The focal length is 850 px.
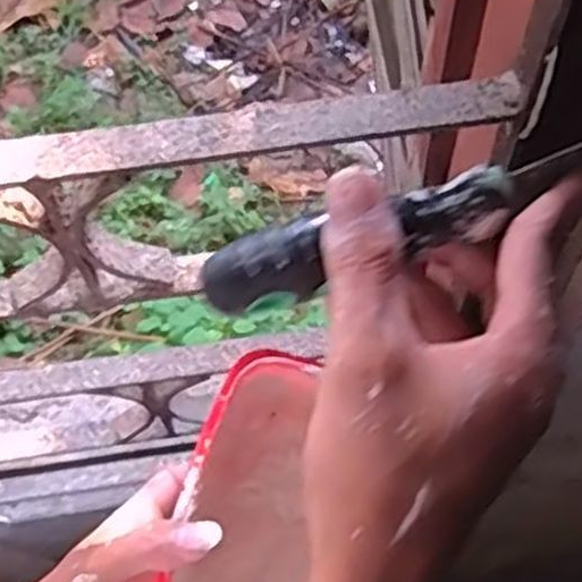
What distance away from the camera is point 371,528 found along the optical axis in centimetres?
23.7

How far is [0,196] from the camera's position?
31.8 cm

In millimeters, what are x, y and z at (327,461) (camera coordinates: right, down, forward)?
(11, 49, 245)

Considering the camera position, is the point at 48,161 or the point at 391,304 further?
the point at 48,161

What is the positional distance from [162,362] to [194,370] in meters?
0.018

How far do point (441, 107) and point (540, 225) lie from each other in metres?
0.063

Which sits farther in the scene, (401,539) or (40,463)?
(40,463)

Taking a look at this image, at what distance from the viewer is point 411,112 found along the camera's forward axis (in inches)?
12.20

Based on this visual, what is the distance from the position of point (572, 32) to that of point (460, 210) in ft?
0.257

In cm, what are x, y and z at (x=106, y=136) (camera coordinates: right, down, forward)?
(-6.5, -5.5, 31.3)

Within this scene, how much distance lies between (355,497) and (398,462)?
0.016 m

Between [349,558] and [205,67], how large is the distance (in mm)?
1973

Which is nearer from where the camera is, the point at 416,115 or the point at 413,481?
the point at 413,481

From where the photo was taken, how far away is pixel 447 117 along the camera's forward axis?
12.15 inches

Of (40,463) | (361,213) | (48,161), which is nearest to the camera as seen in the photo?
(361,213)

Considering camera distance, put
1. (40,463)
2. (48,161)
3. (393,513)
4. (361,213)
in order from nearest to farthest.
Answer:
(393,513) → (361,213) → (48,161) → (40,463)

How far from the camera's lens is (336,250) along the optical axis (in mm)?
267

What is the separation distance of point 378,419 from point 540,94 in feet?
0.448

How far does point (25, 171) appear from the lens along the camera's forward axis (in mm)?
307

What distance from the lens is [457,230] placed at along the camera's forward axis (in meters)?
0.291

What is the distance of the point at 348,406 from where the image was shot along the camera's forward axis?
246 millimetres

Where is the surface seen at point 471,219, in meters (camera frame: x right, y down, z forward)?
(0.062, -0.024, 0.289)

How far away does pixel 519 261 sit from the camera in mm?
271
